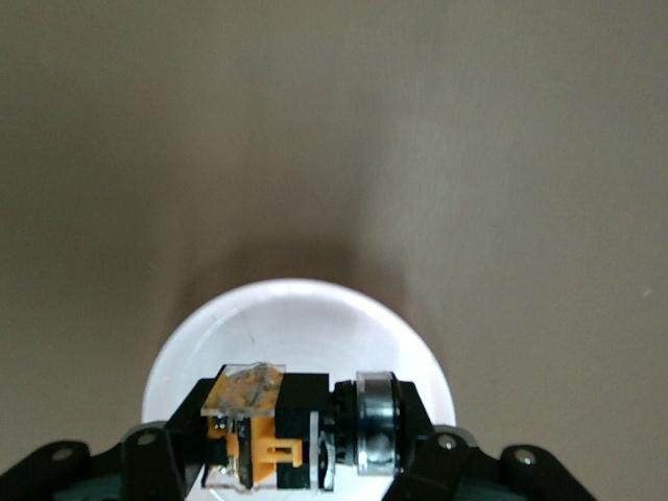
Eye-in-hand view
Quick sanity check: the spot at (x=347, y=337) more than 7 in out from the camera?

Yes.

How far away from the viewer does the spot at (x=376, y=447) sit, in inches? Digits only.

5.0

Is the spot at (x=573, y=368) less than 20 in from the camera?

Yes.

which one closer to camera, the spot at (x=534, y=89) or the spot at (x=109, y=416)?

spot at (x=534, y=89)

